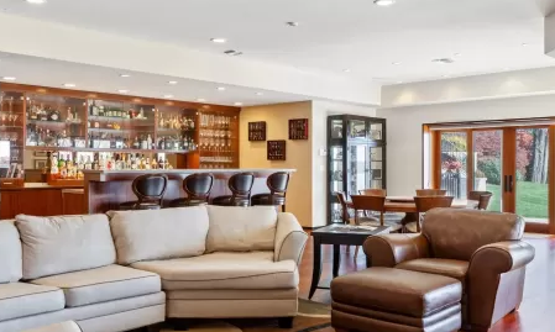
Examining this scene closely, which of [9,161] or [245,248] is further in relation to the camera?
[9,161]

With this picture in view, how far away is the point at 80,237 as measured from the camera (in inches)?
166

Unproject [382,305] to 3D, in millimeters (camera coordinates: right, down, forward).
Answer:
(680, 902, 3617)

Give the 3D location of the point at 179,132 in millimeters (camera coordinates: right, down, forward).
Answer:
(-1862, -639, 11115)

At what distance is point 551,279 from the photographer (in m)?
5.80

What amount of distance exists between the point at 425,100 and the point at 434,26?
14.0 feet

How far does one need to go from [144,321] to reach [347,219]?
13.8 ft

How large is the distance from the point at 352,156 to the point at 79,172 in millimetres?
4877

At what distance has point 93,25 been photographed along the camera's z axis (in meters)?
6.49

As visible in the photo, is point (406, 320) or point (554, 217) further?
point (554, 217)

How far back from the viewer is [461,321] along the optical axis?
12.9ft

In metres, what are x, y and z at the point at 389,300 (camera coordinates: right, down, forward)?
(0.72, 0.86, 3.57)

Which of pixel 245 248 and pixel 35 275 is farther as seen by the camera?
pixel 245 248

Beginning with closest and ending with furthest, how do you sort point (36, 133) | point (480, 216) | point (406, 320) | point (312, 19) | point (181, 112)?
point (406, 320) < point (480, 216) < point (312, 19) < point (36, 133) < point (181, 112)

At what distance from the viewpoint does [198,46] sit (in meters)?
7.58

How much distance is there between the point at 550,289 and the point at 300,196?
5.74 m

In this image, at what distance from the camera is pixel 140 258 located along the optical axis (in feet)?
14.4

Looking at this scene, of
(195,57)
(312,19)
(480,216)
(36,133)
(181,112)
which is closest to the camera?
(480,216)

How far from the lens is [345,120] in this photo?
10.6 meters

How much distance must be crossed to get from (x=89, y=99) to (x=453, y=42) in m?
6.07

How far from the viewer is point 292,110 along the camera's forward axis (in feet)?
35.0

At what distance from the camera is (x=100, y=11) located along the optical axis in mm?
5905

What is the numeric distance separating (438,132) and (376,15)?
5.86 metres
